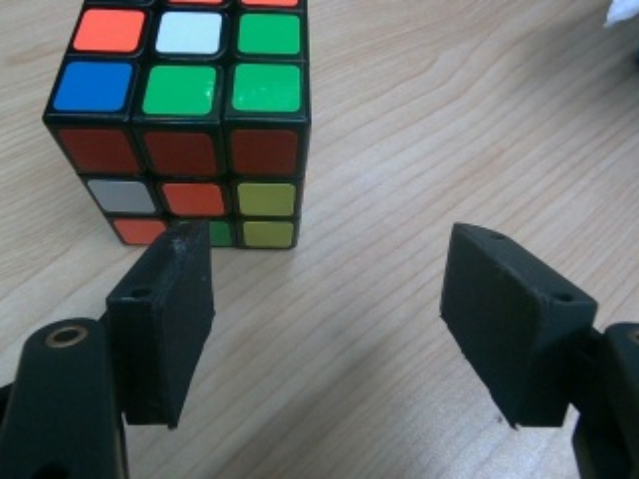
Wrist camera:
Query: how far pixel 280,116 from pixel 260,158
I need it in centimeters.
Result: ~1.2 cm
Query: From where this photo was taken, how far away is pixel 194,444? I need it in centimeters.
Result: 11.0 cm or so.
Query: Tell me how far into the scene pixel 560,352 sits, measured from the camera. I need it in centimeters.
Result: It's roughly 6.8 cm from the lens.
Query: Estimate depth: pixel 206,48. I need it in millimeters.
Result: It's about 97 mm away.
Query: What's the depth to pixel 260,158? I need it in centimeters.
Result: 9.8 cm from the camera.
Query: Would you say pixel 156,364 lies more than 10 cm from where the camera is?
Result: nope
